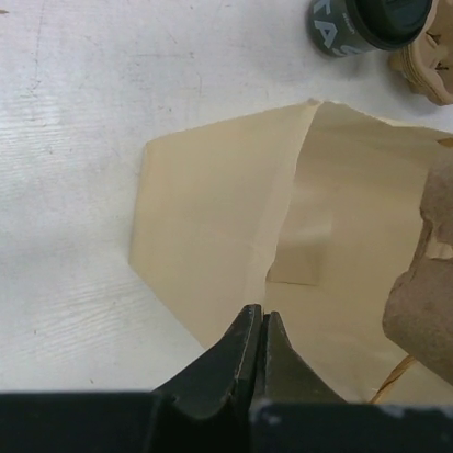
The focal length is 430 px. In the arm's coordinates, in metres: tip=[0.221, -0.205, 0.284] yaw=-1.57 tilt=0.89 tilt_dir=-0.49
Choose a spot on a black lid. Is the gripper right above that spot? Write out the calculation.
Black lid: pixel (394, 21)
Spot straight below the gripper: (122, 250)
Offset right in the picture ≈ 0.202 m
Offset up in the picture ≈ 0.193 m
Picture right, in the arm's axes = (cos(yaw), sin(yaw)) = (cos(-1.57), sin(-1.57)) = (0.001, -1.000)
Picture up, in the arm's axes = (-sin(yaw), cos(yaw)) = (1.000, 0.001)
Move = offset right * picture right + offset up * picture up = 0.202 * (0.001, -1.000) + 0.193 * (1.000, 0.001) = (0.193, -0.202) m
Goal = tip + move = (0.221, -0.205) + (0.193, -0.202) = (0.414, -0.407) m
Distance to move = sqrt(0.193^2 + (-0.202)^2) = 0.279 m
Lined up (within 0.02 m)? 0.279 >= 0.02, so no
